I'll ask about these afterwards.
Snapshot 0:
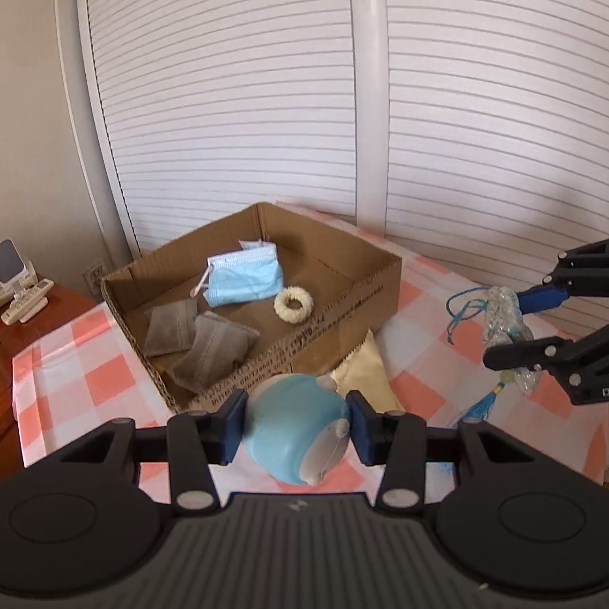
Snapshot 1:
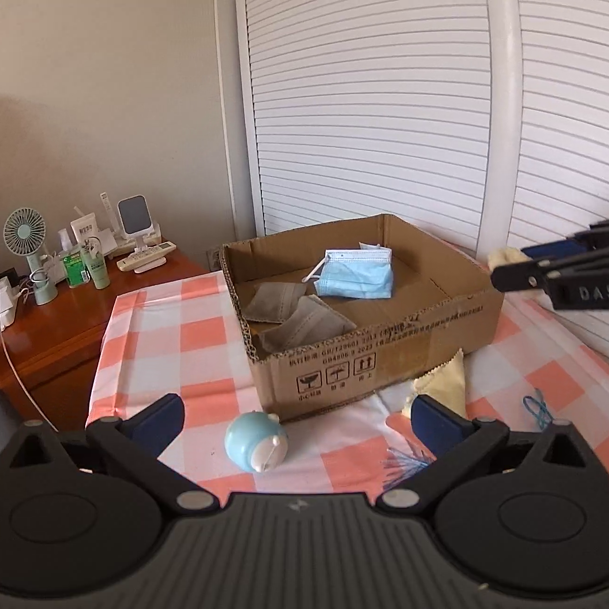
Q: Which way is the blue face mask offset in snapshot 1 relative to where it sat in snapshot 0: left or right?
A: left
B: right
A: B
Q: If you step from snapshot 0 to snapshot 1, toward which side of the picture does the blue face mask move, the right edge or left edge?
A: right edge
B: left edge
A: A
